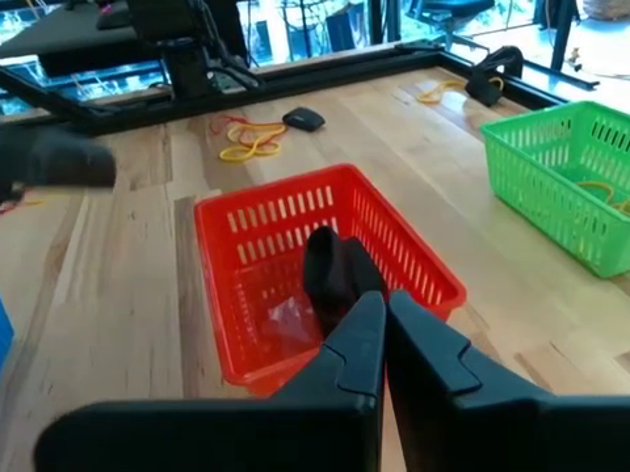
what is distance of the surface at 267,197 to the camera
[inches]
11.7 inches
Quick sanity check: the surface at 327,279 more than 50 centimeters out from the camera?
No
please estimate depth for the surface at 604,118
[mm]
330 millimeters
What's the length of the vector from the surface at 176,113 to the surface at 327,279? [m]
0.435 meters
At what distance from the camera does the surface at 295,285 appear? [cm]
29.2 centimeters
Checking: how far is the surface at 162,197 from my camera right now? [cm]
42.1 centimeters
